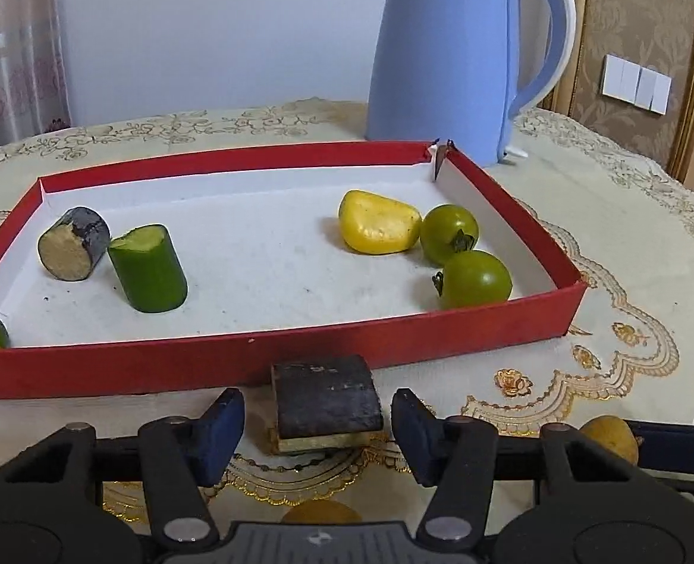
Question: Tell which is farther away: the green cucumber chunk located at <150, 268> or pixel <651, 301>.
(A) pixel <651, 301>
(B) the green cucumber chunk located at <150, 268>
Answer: A

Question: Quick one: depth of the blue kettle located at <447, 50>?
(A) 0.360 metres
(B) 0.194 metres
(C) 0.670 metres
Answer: A

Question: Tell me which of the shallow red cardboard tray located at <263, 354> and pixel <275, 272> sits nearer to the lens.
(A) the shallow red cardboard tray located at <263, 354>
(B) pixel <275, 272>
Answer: A

